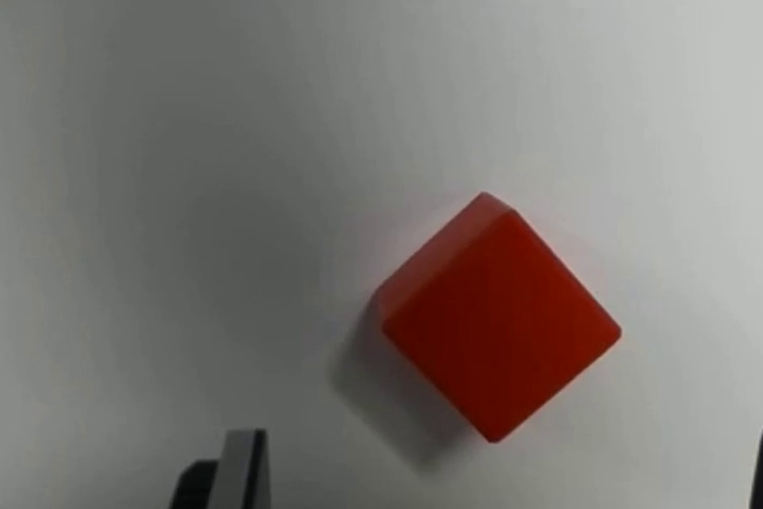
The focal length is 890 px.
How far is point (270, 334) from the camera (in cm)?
30.0
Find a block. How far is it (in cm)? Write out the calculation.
Position in the image: (497, 324)
Opposite edges: (426, 377), (558, 258)
Span in the image = √((558 - 426)² + (377 - 258)²) = 178 px
Real span ≈ 4.9 cm
Distance from the camera = focal length × real span / span in the image = 890 × 4.9 / 178 = 24.5 cm
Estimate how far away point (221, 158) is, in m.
0.29
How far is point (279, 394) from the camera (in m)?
0.30
